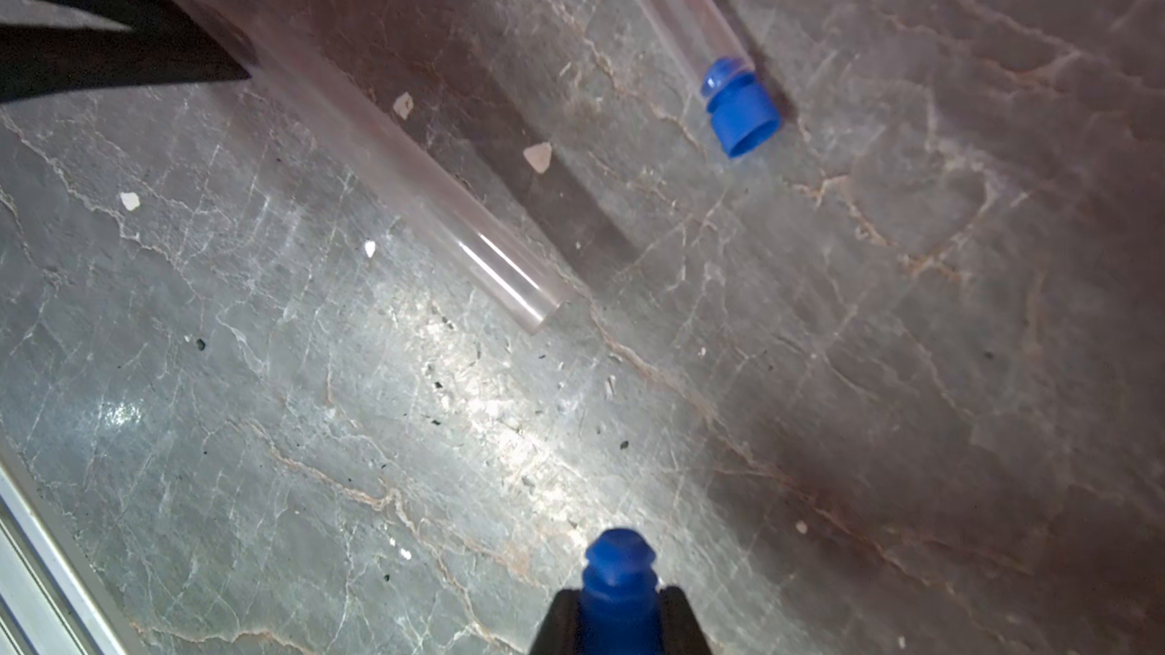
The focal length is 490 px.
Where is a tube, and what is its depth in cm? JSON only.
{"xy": [694, 30], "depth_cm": 13.4}
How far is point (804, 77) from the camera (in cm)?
13.1
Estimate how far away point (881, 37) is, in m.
0.126
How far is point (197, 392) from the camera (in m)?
0.178
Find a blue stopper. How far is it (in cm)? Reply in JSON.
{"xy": [617, 576], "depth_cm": 8.7}
